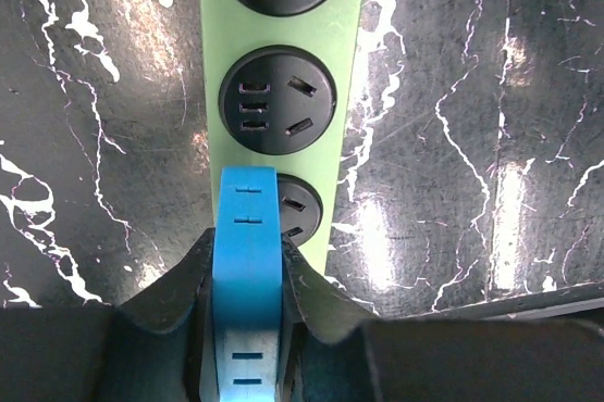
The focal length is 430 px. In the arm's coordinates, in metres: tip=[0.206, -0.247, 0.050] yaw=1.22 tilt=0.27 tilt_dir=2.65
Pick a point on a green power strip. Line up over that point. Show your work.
Green power strip: at (324, 32)
Spot straight below the gripper: (251, 238)
Error right in the image ≈ 0.021 m
Error up in the image ≈ 0.067 m
Image right, in the arm's axes = (cos(yaw), sin(yaw)) = (cos(1.22), sin(1.22)) = (0.344, 0.939)
Image up, in the arm's axes = (-sin(yaw), cos(yaw)) = (-0.939, 0.344)
Move = error right * image right + error up * image up = 0.021 * (0.344, 0.939) + 0.067 * (-0.939, 0.344) = (-0.056, 0.043) m
Target = tip + move = (0.206, -0.247) + (-0.056, 0.043) = (0.150, -0.204) m
Length of the move = sqrt((-0.056)^2 + 0.043^2) = 0.071 m
Lined up already (within 0.02 m)? 0.071 >= 0.02, so no
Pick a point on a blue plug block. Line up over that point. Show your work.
Blue plug block: at (247, 260)
Spot straight below the gripper: (251, 238)
Error right in the image ≈ -0.002 m
Error up in the image ≈ 0.029 m (measured in the arm's xy plane; from this camera angle, the point appears below the landing spot)
Image right, in the arm's axes = (cos(yaw), sin(yaw)) = (cos(1.22), sin(1.22)) = (0.344, 0.939)
Image up, in the arm's axes = (-sin(yaw), cos(yaw)) = (-0.939, 0.344)
Move = error right * image right + error up * image up = -0.002 * (0.344, 0.939) + 0.029 * (-0.939, 0.344) = (-0.028, 0.008) m
Target = tip + move = (0.206, -0.247) + (-0.028, 0.008) = (0.178, -0.239) m
Length of the move = sqrt((-0.028)^2 + 0.008^2) = 0.029 m
Lined up already (within 0.02 m)? 0.029 >= 0.02, so no
